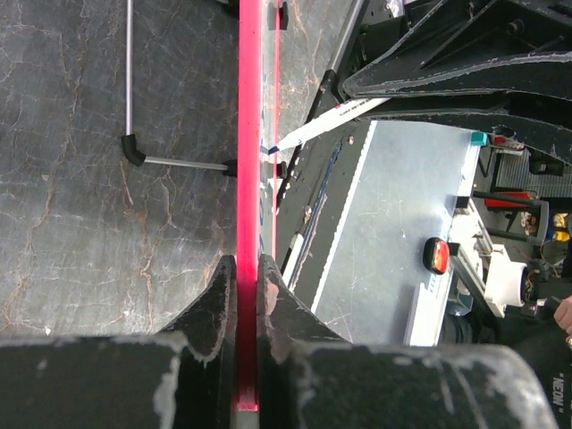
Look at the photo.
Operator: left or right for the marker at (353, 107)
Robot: Right
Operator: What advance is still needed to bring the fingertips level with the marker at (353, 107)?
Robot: 3.9 inches
